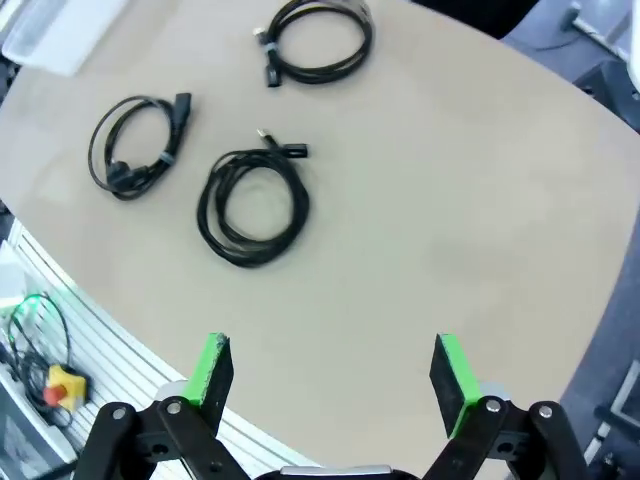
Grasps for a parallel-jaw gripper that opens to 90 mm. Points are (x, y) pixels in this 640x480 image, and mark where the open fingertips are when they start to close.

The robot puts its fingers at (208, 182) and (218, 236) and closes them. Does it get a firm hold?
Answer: No

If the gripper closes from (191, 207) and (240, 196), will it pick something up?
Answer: Yes

